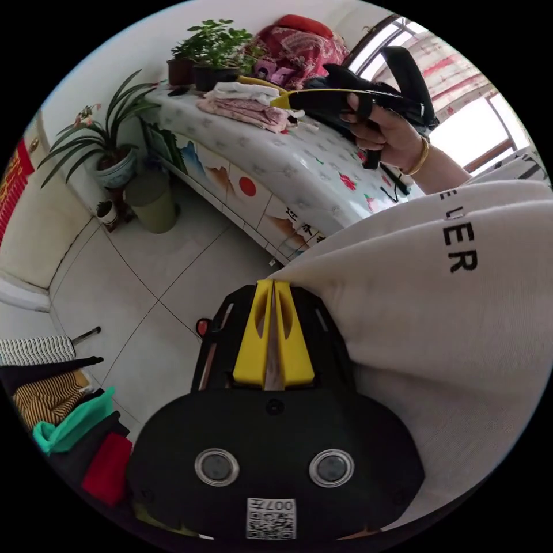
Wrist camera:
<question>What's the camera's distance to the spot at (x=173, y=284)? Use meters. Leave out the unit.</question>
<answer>0.813</answer>
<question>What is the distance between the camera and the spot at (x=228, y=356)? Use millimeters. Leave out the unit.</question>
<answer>67</answer>
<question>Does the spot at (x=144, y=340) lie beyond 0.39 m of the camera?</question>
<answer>yes</answer>
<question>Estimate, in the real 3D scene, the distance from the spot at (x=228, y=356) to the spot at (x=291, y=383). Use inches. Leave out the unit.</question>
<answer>1.2</answer>
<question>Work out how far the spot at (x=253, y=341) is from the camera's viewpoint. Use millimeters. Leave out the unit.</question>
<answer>75</answer>
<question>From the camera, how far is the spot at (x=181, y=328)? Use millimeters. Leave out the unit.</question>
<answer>776</answer>
